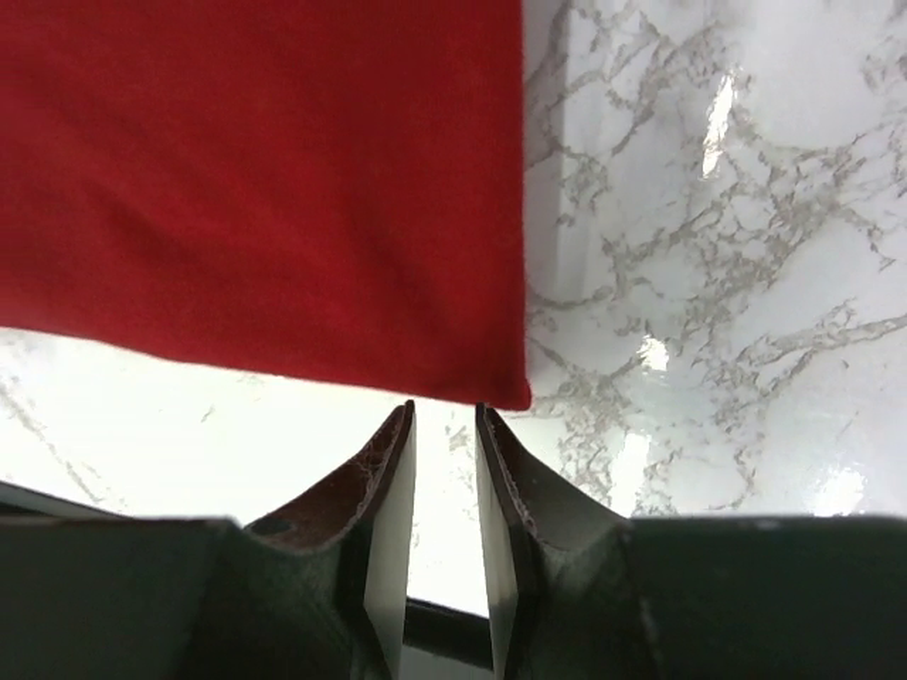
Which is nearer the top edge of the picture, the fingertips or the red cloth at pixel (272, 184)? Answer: The red cloth at pixel (272, 184).
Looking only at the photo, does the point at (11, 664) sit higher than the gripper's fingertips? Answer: No.
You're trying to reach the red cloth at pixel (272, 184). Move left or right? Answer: Left.
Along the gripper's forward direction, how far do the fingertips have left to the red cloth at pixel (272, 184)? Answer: 1.8in.
